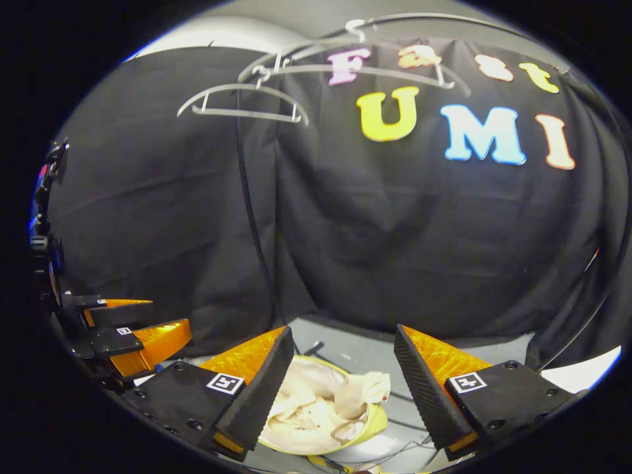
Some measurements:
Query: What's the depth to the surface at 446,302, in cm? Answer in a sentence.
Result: The surface at 446,302 lies at roughly 85.1 cm from the camera.
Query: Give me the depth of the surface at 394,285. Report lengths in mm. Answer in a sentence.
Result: The surface at 394,285 appears at a camera distance of 987 mm.
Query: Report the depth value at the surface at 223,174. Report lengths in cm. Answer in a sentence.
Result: The surface at 223,174 sits 109.9 cm from the camera.
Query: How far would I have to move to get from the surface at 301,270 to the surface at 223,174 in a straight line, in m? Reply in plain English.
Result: Straight-line distance, the surface at 301,270 to the surface at 223,174: 0.796 m.
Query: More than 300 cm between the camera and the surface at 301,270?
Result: No
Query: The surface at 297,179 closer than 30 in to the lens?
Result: No
